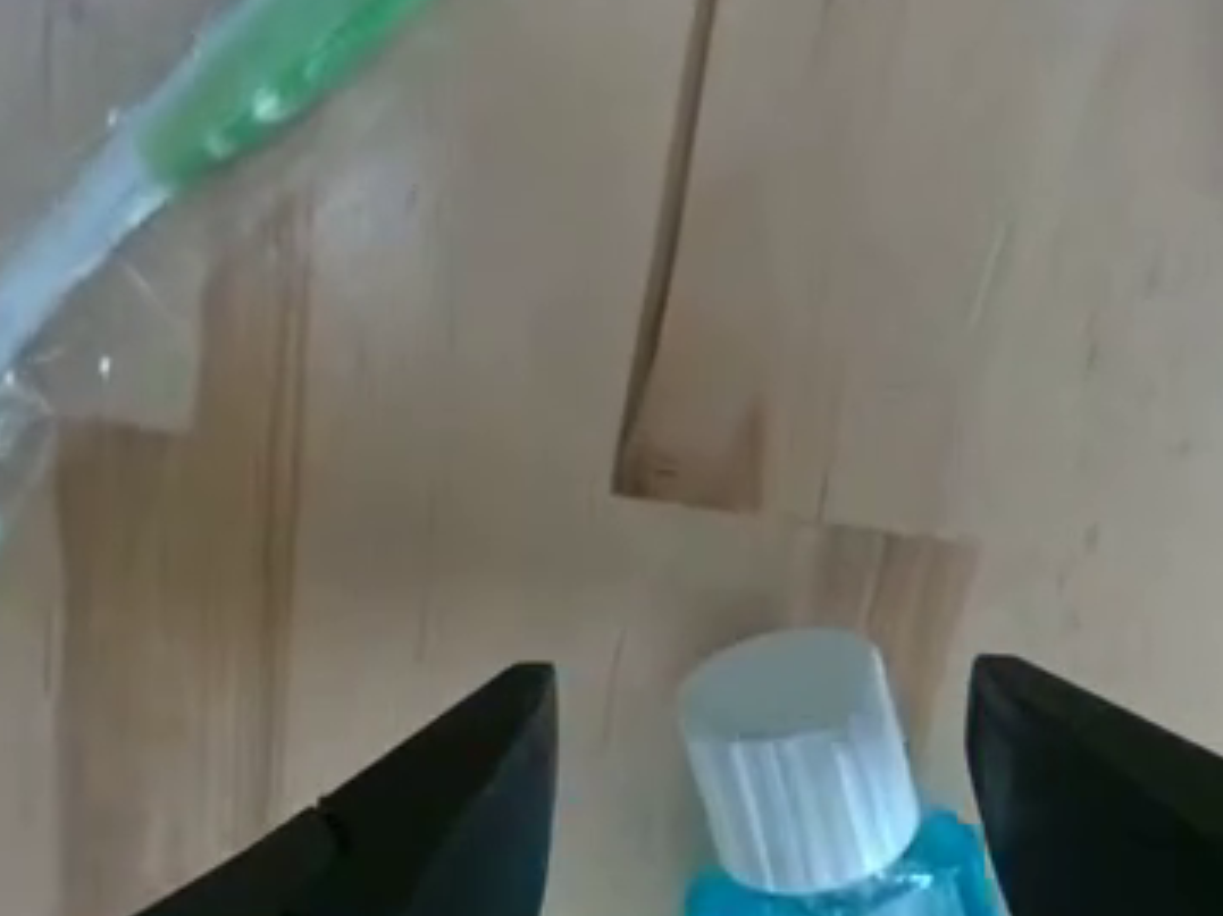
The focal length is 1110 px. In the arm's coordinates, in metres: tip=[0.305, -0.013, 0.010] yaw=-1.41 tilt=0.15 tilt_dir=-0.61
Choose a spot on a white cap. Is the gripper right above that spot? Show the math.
White cap: at (792, 754)
Where the gripper would land: (756, 660)
Error right in the image ≈ 0.003 m
Error up in the image ≈ -0.008 m
Image right, in the arm's axes = (cos(yaw), sin(yaw)) = (cos(-1.41), sin(-1.41)) = (0.160, -0.987)
Image up, in the arm's axes = (-sin(yaw), cos(yaw)) = (0.987, 0.160)
Move = error right × image right + error up × image up = 0.003 × (0.160, -0.987) + (-0.008) × (0.987, 0.160) = (-0.007, -0.004) m
Goal = tip + move = (0.305, -0.013) + (-0.007, -0.004) = (0.298, -0.017) m
Length of the move = √((-0.007)² + (-0.004)²) = 0.008 m
Lined up (within 0.02 m)? 0.008 < 0.02, so yes
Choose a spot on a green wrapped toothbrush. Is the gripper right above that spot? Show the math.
Green wrapped toothbrush: at (5, 332)
Where the gripper would land: (756, 660)
Error right in the image ≈ -0.075 m
Error up in the image ≈ 0.036 m
Image right, in the arm's axes = (cos(yaw), sin(yaw)) = (cos(-1.41), sin(-1.41)) = (0.160, -0.987)
Image up, in the arm's axes = (-sin(yaw), cos(yaw)) = (0.987, 0.160)
Move = error right × image right + error up × image up = -0.075 × (0.160, -0.987) + 0.036 × (0.987, 0.160) = (0.024, 0.080) m
Goal = tip + move = (0.305, -0.013) + (0.024, 0.080) = (0.329, 0.067) m
Length of the move = √(0.024² + 0.080²) = 0.084 m
Lined up (within 0.02 m)? 0.084 ≥ 0.02, so no
